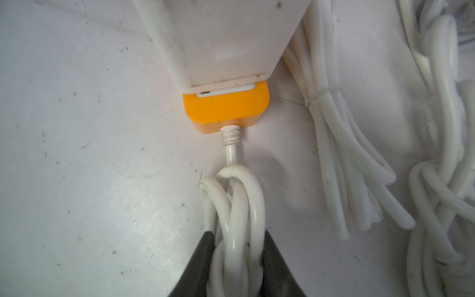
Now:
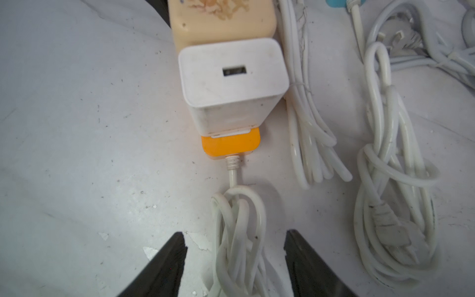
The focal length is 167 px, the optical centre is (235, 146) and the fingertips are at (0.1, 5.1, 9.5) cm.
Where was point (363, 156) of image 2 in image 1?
[420, 183]
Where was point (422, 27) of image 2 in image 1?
out of view
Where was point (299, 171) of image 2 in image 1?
[336, 208]
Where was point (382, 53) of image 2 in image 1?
[450, 31]
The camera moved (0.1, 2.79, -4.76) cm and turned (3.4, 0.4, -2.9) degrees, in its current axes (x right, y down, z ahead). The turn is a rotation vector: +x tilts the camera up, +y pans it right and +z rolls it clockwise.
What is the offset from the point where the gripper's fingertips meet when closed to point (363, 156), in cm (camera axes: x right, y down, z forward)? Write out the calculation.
Match in image 1: (420, 183)
Lens distortion: small
Corrected for the turn = (420, 183) rotated by (-3.4, -0.4, 2.9) degrees = (418, 203)
Disparity in x = 418 - 363 = 55 px
Pixels from centre = 418 - 235 = 183 px
Depth = (focal length * move right - pixels from centre * move ahead) / disparity = (167 * 0.1 - 183 * (-4.76)) / 55 = (16.7 - (-871.08)) / 55 = 887.78 / 55 = 16.1 cm
Right of the camera = (x - centre x) * depth / focal length = (363 - 235) * 16.1 / 167 = 12.3 cm
Down from the camera = (y - centre y) * depth / focal length = (156 - 146) * 16.1 / 167 = 1.0 cm
From the fingertips = (right, down, depth) - fingertips = (12.3, 1.0, 16.1) - (0.1, 5.1, 9.5) = (12.2, -4.1, 6.6) cm
Between the fingers? no
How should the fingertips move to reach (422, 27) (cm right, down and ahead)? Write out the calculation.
Match in image 1: out of view, so can't triangulate
Estimated depth ≈ 17.0 cm
Right of the camera ≈ 19.3 cm
Down from the camera ≈ -11.3 cm
From the fingertips = (right, down, depth) - fingertips = (19.3, -11.3, 17.0) - (0.1, 5.1, 9.5) = (19.2, -16.4, 7.5) cm
Between the fingers? no
